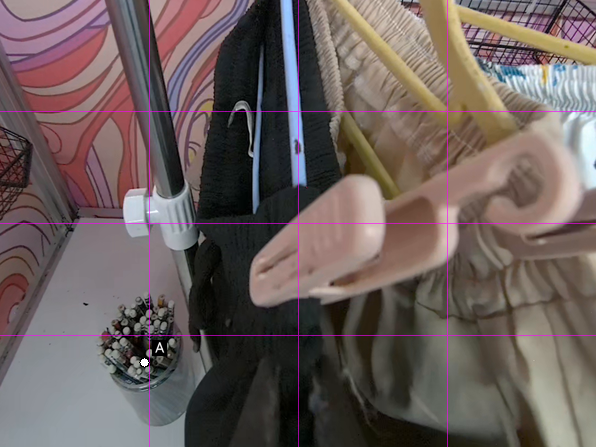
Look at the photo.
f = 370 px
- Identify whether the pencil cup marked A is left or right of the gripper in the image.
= left
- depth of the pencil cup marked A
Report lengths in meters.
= 0.402
